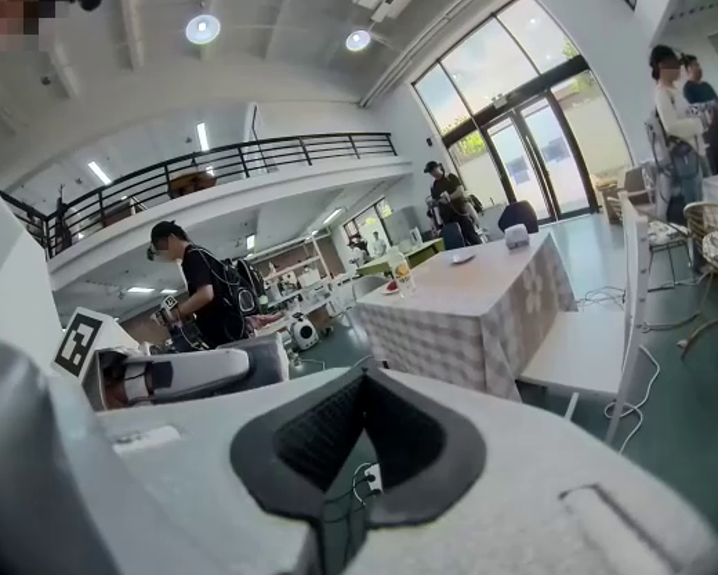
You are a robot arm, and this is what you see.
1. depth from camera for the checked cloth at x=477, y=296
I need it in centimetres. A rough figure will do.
Roughly 53 centimetres.
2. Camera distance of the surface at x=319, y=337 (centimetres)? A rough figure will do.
I'd say 312 centimetres.
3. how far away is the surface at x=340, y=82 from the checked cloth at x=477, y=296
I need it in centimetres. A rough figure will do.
Roughly 635 centimetres in a straight line.
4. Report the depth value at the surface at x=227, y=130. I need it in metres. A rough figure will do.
Roughly 3.51 metres from the viewpoint.
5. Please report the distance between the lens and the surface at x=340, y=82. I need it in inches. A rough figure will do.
Around 154 inches.
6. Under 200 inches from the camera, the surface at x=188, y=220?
yep
